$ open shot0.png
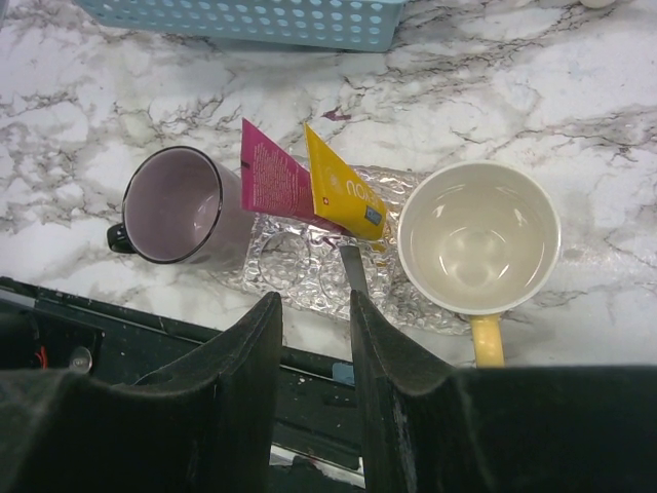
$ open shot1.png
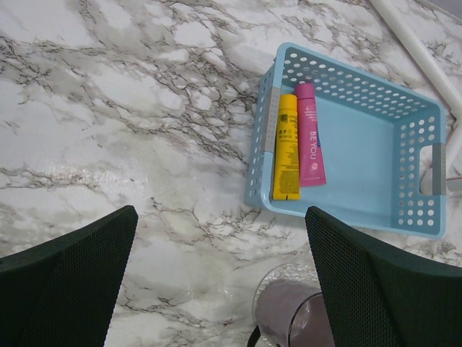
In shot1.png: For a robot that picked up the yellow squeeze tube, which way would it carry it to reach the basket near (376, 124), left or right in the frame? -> right
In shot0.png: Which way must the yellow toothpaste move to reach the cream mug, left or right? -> right
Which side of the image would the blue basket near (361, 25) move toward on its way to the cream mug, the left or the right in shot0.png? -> right
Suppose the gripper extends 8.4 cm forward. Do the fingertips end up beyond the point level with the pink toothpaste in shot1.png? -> no
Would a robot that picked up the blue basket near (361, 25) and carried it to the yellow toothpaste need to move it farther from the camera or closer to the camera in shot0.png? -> closer
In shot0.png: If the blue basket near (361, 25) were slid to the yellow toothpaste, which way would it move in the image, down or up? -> down
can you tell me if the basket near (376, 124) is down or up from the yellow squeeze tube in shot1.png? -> up
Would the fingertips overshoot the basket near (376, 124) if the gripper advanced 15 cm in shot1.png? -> no
